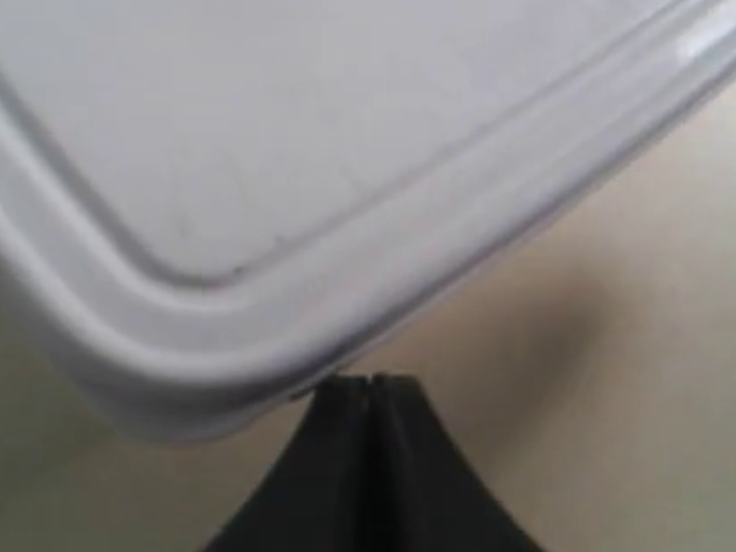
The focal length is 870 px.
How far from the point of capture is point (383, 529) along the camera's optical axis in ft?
0.32

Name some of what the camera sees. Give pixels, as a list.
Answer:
- container (338, 52)

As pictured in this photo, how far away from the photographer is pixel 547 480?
0.18m

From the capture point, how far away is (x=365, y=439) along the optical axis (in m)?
0.10

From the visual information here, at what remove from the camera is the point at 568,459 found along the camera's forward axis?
0.19m

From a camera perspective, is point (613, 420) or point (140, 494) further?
point (613, 420)

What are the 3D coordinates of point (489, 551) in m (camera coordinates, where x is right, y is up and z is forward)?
(0.010, -0.024, 0.078)

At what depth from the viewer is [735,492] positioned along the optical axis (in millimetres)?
197

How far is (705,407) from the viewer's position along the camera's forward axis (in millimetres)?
199

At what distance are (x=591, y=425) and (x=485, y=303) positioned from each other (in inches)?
1.35

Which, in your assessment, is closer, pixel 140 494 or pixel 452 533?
pixel 452 533

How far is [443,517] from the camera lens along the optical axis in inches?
3.26

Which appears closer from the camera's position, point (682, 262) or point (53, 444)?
point (53, 444)

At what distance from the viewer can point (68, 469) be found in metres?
0.16

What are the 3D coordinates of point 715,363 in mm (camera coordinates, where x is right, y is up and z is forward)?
(79, -20, 202)

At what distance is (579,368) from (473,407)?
0.03 metres
